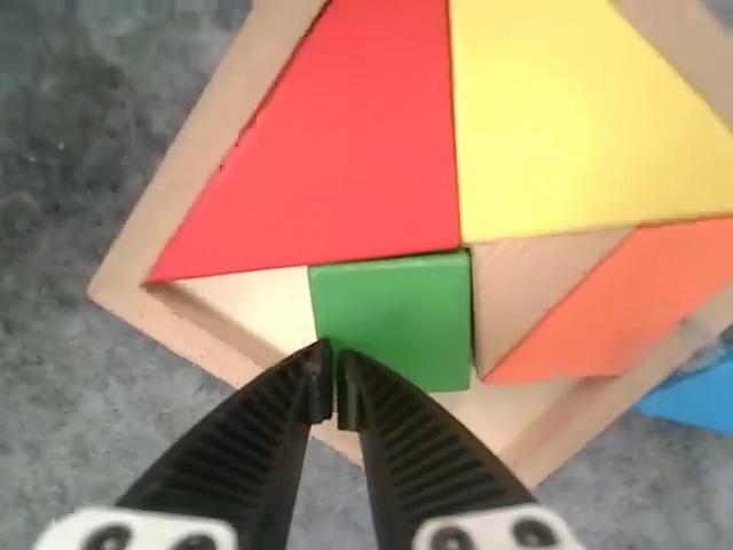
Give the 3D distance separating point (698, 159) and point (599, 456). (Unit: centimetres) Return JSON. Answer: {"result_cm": 8.3}
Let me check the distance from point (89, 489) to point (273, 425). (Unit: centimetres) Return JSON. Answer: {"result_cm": 8.2}
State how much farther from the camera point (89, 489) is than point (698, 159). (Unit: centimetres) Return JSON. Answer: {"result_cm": 4.1}
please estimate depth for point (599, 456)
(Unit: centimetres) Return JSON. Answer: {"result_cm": 14.2}
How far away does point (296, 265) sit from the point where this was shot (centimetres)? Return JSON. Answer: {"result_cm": 11.0}
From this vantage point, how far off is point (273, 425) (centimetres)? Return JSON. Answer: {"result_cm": 9.4}
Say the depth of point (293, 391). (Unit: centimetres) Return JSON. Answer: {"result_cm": 10.4}
